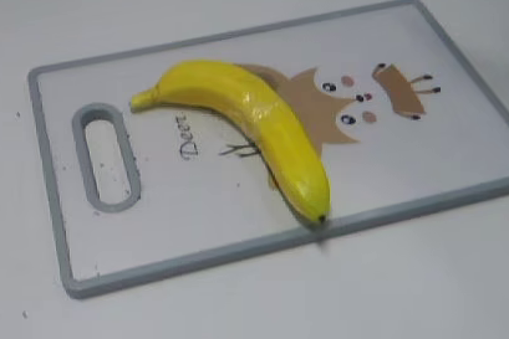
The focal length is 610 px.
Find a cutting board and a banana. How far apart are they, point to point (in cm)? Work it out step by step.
Cutting board: pixel (161, 193), depth ≈ 44.1 cm
Banana: pixel (222, 87), depth ≈ 46.1 cm
Difference across the image ≈ 9.2 cm
Depth difference = 46.1 - 44.1 = 2.0 cm
Straight-line distance = sqrt(difference across the image^2 + depth difference^2) = sqrt(9.2^2 + 2.0^2) = 9.4 cm
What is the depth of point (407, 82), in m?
0.504
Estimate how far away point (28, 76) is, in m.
0.511
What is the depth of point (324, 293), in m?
0.401
